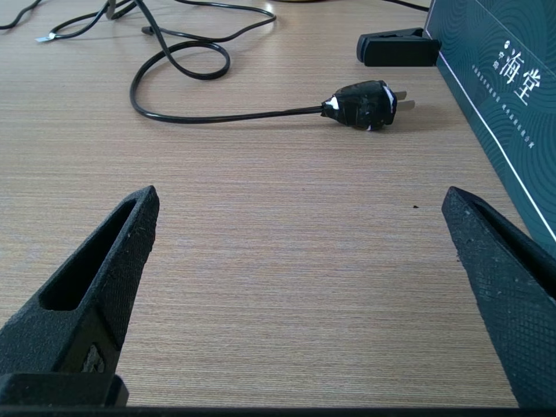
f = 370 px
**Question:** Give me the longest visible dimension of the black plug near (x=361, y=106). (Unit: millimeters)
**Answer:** Best guess, 60 mm.

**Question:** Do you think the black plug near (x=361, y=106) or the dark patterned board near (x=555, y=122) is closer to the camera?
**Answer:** The dark patterned board, by the look of it.

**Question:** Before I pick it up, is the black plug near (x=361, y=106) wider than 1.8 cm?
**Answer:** yes

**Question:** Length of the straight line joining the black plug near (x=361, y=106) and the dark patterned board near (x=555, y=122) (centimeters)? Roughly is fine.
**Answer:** The distance is about 10 cm.

